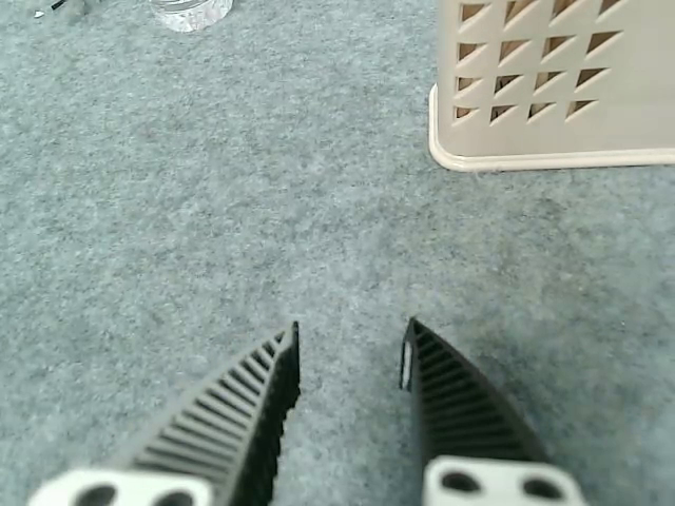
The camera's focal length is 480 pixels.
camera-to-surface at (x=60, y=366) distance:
19cm
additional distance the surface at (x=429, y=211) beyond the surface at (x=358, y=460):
4cm
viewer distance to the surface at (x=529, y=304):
18cm
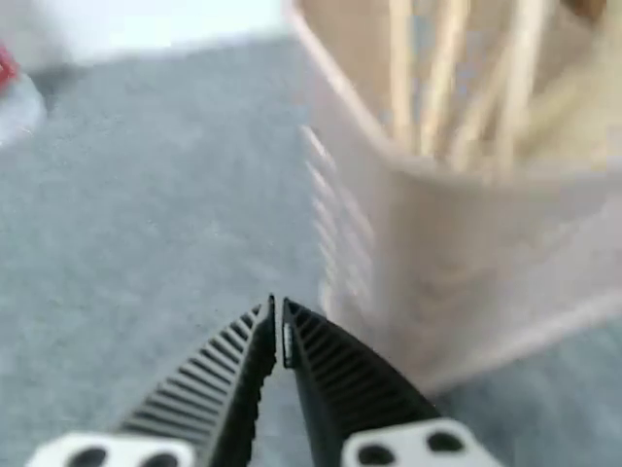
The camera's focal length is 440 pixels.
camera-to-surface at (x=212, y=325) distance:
20cm
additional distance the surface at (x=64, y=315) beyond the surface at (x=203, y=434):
13cm
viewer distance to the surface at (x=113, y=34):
33cm
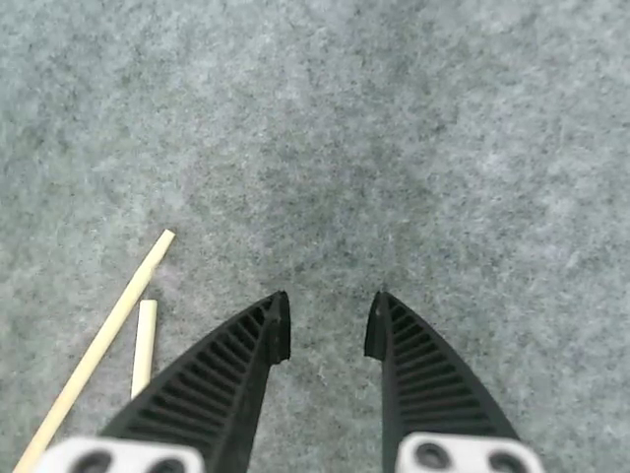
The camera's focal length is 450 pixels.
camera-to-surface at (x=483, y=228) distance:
14cm
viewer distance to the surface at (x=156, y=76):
17cm
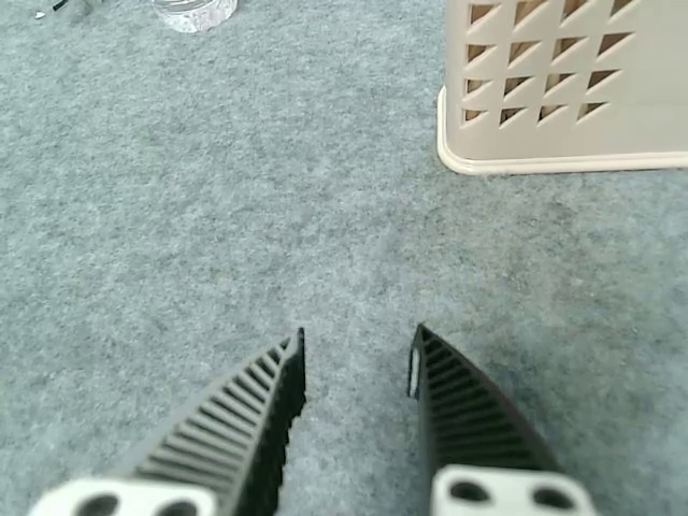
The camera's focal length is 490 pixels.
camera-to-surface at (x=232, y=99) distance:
26cm
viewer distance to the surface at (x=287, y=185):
23cm
